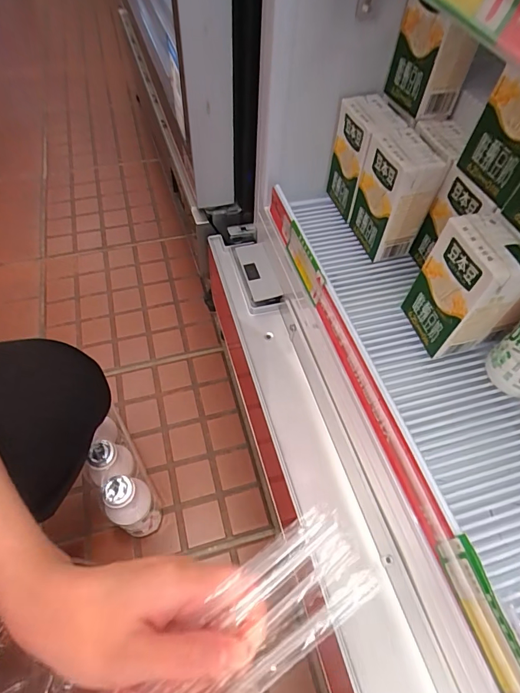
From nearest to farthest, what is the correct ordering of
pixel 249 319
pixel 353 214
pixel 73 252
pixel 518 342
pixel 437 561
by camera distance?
pixel 437 561, pixel 518 342, pixel 353 214, pixel 249 319, pixel 73 252

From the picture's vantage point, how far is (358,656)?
365 millimetres

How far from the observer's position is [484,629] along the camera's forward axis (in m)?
0.241

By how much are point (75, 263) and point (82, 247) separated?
47 mm

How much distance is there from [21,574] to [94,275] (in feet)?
2.194

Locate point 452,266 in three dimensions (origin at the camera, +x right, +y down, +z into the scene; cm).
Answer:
(15.0, -6.2, 32.0)

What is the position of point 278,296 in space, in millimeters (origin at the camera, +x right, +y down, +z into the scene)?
(23, -62, 506)

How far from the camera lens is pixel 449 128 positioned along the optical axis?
15.35 inches

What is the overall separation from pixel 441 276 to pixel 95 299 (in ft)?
2.076

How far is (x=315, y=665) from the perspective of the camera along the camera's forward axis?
1.494 feet

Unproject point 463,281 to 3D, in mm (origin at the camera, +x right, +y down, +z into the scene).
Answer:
(155, -50, 312)

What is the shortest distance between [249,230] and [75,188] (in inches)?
22.85

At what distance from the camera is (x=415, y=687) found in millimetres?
343

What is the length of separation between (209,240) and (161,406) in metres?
0.268

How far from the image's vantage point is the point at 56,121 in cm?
106.5

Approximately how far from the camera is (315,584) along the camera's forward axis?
0.200 metres

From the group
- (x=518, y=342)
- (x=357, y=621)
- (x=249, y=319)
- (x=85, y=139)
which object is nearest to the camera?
(x=518, y=342)

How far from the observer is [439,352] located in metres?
0.359

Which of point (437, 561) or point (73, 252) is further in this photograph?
point (73, 252)

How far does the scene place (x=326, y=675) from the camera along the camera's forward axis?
45.3cm

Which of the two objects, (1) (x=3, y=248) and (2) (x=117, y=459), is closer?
(2) (x=117, y=459)

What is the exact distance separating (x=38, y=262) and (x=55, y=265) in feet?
0.132

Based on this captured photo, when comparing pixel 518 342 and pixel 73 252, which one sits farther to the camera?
pixel 73 252
